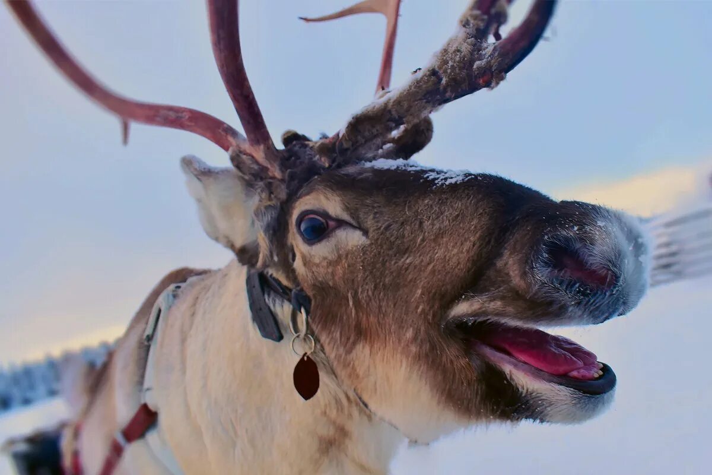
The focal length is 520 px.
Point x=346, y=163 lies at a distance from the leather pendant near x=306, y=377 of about 225 mm.
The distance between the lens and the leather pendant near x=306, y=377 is 526 mm.
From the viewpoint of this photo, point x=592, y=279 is 389 mm away.
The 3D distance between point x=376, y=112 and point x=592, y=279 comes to 253 mm.
